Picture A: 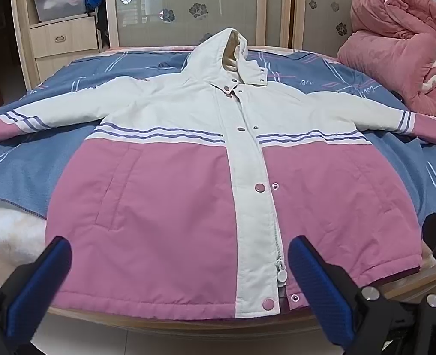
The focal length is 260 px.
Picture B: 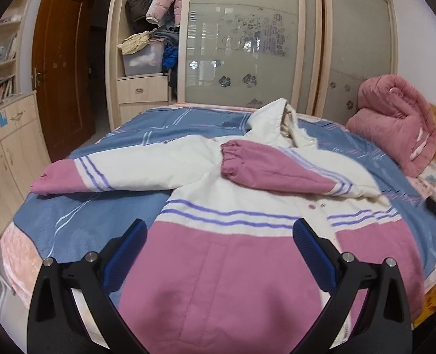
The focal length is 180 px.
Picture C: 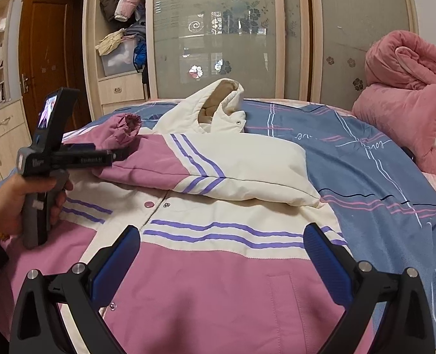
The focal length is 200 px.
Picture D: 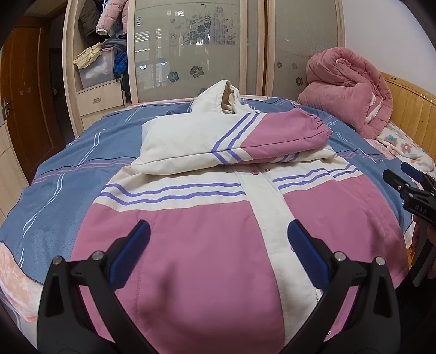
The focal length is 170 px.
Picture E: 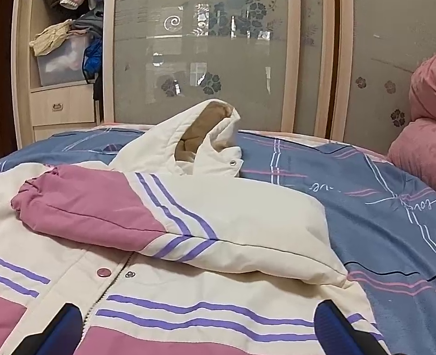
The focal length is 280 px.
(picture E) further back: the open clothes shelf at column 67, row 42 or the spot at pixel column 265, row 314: open clothes shelf at column 67, row 42
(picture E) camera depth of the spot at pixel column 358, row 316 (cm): 19.3
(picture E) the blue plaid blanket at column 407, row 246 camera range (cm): 34.0
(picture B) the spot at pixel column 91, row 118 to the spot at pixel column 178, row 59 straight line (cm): 159.7
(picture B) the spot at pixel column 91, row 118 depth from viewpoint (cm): 176.1
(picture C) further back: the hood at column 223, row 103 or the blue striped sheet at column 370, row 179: hood
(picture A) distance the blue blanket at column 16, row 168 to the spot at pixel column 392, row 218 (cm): 60.9
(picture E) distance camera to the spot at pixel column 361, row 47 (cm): 97.1
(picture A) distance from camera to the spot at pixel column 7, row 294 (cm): 5.8
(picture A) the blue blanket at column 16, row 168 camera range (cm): 34.0
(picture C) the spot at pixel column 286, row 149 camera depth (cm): 32.9
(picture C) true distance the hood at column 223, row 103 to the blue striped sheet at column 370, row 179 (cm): 41.3
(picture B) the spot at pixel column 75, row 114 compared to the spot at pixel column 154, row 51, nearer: spot at pixel column 154, row 51
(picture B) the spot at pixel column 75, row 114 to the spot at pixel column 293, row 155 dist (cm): 220.4
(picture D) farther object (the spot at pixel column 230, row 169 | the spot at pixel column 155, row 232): spot at pixel column 230, row 169
